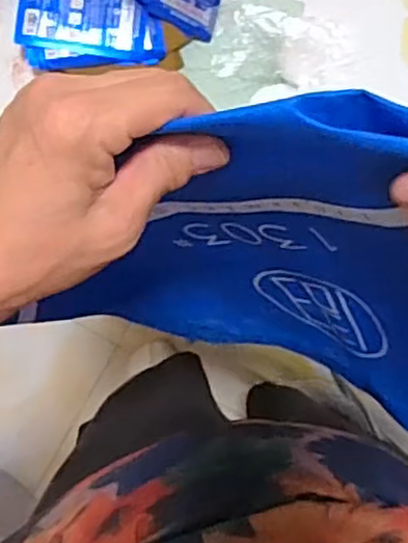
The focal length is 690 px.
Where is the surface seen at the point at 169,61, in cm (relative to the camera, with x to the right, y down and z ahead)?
(-4.8, -29.6, 94.5)

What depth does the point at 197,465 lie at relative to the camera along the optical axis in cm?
44.7

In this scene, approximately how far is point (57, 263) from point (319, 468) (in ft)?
0.769

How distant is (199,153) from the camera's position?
28.6 centimetres

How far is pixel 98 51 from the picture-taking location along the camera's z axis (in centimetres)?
89.8

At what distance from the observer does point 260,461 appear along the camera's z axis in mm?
429

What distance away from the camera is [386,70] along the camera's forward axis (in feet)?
3.138

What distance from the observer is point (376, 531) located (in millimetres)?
351

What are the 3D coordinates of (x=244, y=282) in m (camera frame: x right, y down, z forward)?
(0.031, 0.007, 0.528)

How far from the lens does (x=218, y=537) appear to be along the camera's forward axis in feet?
1.191

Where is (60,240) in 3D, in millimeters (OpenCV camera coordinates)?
(-53, -13, 261)

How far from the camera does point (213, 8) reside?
944mm

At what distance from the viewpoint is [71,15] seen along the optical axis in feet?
2.901
